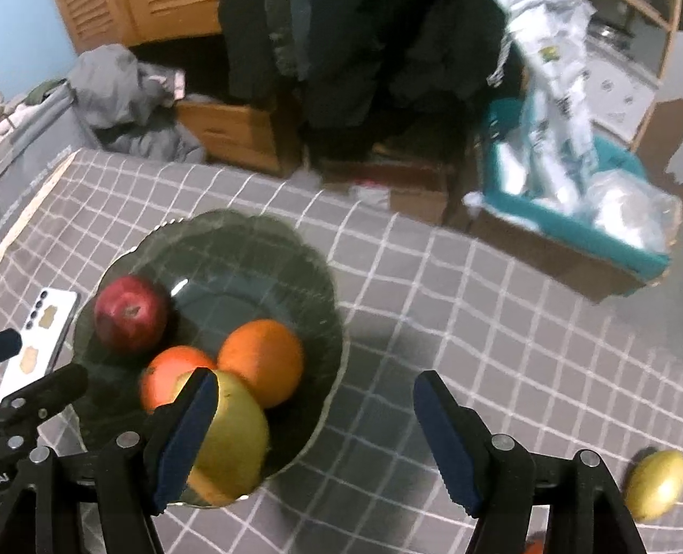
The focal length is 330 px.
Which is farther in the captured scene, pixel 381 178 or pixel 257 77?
pixel 381 178

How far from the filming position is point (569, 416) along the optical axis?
22.7cm

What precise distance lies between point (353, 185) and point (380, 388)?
51.8 cm

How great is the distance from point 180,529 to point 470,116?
2.121 ft

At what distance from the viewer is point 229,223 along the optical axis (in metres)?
0.28

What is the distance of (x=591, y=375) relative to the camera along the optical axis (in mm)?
241

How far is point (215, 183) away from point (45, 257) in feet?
0.89

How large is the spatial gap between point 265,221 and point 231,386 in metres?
0.15

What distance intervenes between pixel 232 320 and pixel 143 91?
675 mm

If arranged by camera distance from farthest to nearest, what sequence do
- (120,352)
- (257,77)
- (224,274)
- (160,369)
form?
(257,77) → (224,274) → (120,352) → (160,369)

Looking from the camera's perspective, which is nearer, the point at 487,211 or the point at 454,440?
the point at 454,440

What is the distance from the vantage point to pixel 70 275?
1.009 ft

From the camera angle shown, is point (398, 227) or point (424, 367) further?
point (398, 227)

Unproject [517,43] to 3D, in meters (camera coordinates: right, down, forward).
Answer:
(0.224, -0.288, 0.287)

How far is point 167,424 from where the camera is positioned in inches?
2.85

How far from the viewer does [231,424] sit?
0.505 ft

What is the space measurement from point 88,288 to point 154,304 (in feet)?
0.51

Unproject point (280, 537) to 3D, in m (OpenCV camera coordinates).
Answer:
(-0.037, 0.174, 0.167)

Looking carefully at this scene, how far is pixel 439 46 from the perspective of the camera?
420mm

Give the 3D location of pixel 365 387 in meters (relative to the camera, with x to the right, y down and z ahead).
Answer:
(0.018, 0.079, 0.229)

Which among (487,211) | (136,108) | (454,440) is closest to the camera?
(454,440)

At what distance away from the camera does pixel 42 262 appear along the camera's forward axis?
30.9 centimetres

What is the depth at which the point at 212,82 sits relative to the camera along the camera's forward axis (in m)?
0.79
